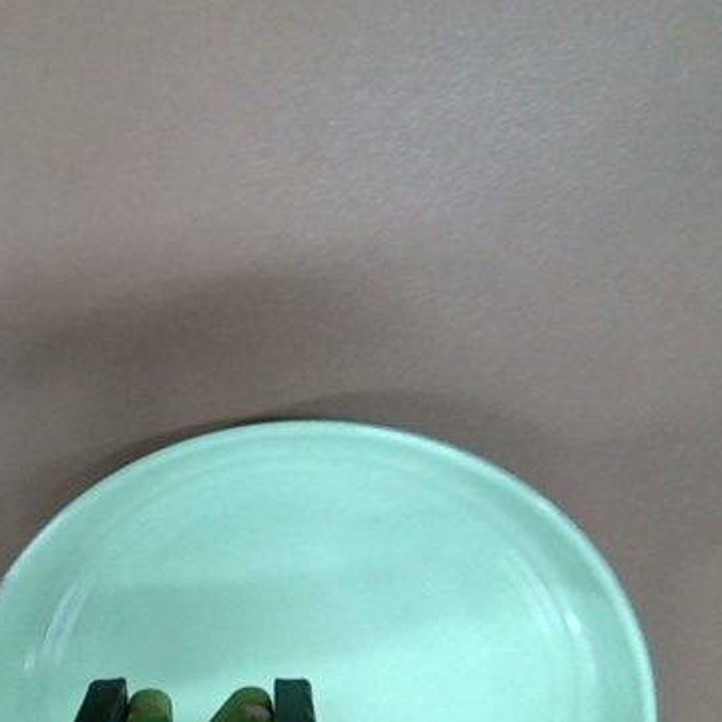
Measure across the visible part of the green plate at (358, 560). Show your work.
True size: about 17.8 cm
Edge pixels: (0, 586), (649, 662)
Size in pixels = sqrt((649 - 0)^2 + (662 - 586)^2) = 653 px
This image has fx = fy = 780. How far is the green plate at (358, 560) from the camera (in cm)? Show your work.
Depth = focal length * true size / size in pixels = 780 * 17.8 / 653 = 21.3 cm
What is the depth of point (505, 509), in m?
0.213
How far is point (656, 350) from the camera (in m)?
0.217
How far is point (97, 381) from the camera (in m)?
0.225
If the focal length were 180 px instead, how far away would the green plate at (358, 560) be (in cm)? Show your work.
Depth = focal length * true size / size in pixels = 180 * 17.8 / 653 = 4.9 cm
